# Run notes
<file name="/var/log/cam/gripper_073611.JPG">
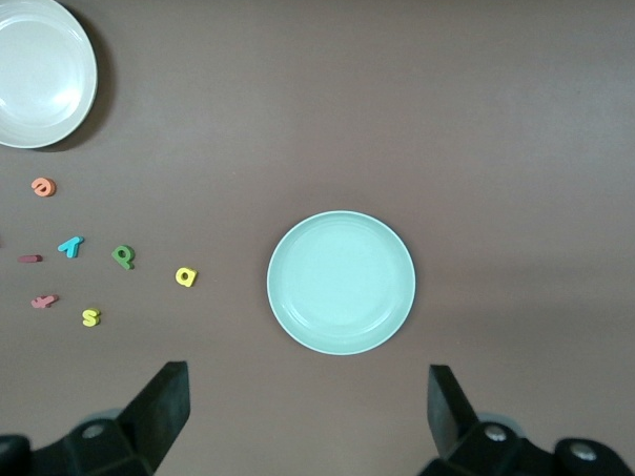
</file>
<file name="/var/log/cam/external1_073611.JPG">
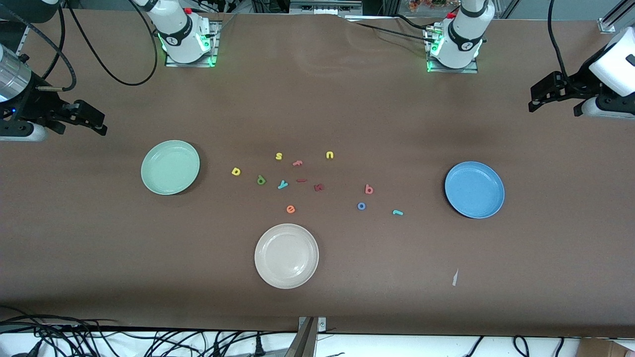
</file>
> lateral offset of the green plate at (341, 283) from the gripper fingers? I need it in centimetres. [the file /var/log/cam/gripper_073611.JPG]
1.9cm to the right.
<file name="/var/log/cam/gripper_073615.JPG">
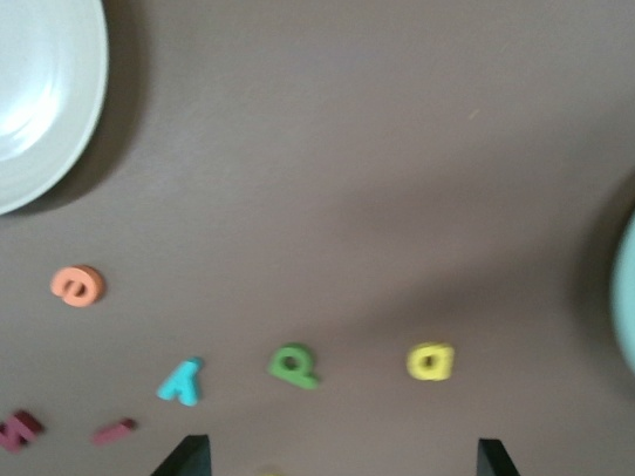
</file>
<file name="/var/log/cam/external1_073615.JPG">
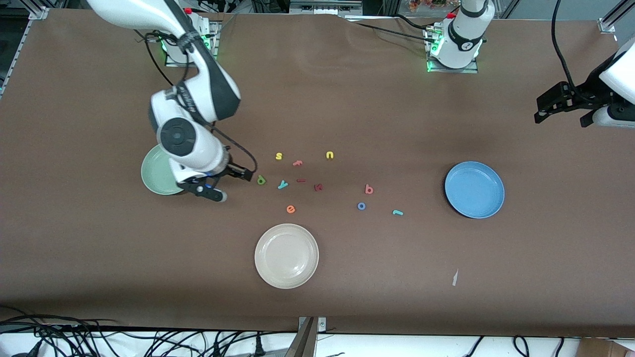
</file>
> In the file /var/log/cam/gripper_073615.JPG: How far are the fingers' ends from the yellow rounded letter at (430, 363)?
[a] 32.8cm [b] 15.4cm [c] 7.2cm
[b]
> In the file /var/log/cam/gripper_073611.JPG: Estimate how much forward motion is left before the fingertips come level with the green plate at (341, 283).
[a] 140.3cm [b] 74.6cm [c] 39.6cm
[c]
